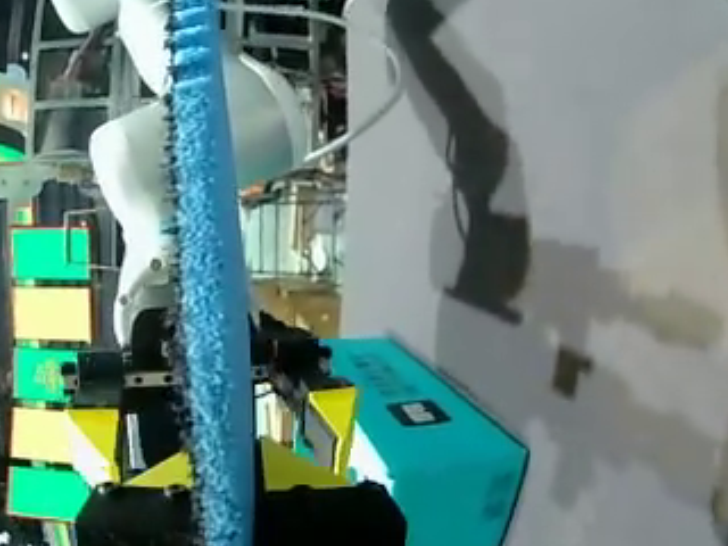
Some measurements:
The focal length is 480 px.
> Looking at this photo, what's the depth of the spot at pixel <292, 39>? Give it in centimetres. Digits only.
220.0
> Estimate depth: the spot at pixel <310, 46>. Give it in centimetres. Digits only.
223.6
> Which has the larger depth value, the spot at pixel <153, 433> or the spot at pixel <544, 76>?
spot at pixel <544, 76>
> Which is closer to where the photo was taken from, the spot at pixel <17, 296> or the spot at pixel <604, 346>?
spot at pixel <604, 346>
> How far does the spot at pixel <447, 5> lie from the point of view of this shot? Give it in centimetres. Digits only.
52.2
> From the spot at pixel <310, 46>, how far is the spot at pixel <17, 296>? Give it in centimetres. Digits only.
599.6
> Calculate the distance from the spot at pixel <447, 5> to the spot at pixel <292, 39>. Give it in centimetres. Digits only.
193.0
> Report the point-to-point distance between the spot at pixel <604, 346> and the spot at pixel <544, 76>. Give it in centimetres. Digits only.
22.9
